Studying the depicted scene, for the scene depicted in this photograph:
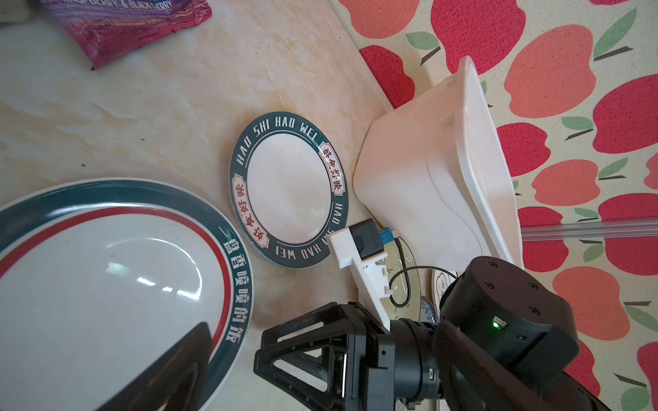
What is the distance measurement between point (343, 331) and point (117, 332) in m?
0.164

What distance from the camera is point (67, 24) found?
0.155 metres

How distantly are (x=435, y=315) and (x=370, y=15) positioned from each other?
0.603 meters

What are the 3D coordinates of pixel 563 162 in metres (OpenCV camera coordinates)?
(0.620, -0.094, 0.594)

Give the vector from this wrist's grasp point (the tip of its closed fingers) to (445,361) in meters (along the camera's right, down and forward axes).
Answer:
(0.046, 0.007, -0.007)

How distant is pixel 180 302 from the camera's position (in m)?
0.196

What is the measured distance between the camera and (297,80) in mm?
336

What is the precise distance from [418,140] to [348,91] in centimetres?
17.8

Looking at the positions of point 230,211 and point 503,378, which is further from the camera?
point 230,211

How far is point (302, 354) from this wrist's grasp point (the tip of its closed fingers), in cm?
12.7

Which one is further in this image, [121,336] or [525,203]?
[525,203]

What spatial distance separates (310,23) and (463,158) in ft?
1.033

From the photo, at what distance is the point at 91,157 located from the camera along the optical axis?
171 millimetres

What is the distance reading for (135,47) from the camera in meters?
0.191

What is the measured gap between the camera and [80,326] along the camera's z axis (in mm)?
154

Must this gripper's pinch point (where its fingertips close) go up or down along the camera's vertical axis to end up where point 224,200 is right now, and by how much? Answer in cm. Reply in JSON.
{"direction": "up", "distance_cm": 5.1}

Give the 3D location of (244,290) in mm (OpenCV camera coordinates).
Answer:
(-77, 80, 221)

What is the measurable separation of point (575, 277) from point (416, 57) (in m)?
0.771

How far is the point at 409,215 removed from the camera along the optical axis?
0.366 metres

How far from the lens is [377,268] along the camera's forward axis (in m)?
0.197

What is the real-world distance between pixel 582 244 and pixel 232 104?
104.1 centimetres

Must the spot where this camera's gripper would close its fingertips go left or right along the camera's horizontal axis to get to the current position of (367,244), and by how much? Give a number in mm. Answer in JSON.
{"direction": "right", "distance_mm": 37}

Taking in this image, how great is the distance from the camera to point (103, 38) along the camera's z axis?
16.5 centimetres

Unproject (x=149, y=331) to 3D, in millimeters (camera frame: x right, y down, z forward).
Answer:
(-136, 95, 179)

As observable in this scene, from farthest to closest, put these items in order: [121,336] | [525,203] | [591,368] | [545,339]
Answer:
[525,203] > [591,368] > [121,336] > [545,339]

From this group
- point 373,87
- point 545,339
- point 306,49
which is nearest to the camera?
point 545,339

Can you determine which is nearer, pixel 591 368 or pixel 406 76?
pixel 406 76
